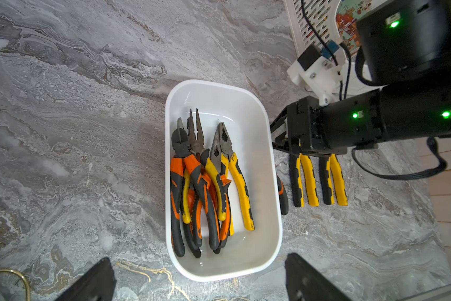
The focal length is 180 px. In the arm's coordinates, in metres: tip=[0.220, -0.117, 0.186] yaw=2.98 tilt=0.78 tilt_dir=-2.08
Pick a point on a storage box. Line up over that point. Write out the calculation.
Storage box: pixel (225, 274)
Where the gripper would land: (167, 235)
Gap right in the picture ~ 0.070 m
Gap up in the picture ~ -0.042 m
Picture right, in the arm's axes = (cos(yaw), sin(yaw)) = (cos(2.98), sin(2.98)) = (-0.987, 0.161)
Picture up, in the arm's axes = (-sin(yaw), cos(yaw)) = (-0.161, -0.987)
Move = gap right * picture right + gap up * picture up = 0.070 * (-0.987, 0.161) + (-0.042) * (-0.161, -0.987) = (-0.062, 0.053) m
New position = tip + move = (0.220, -0.117) + (-0.062, 0.053) = (0.158, -0.064) m
Length of the move = sqrt((-0.062)**2 + 0.053**2) = 0.082 m
Lined up already (within 0.02 m)? 0.082 >= 0.02, so no
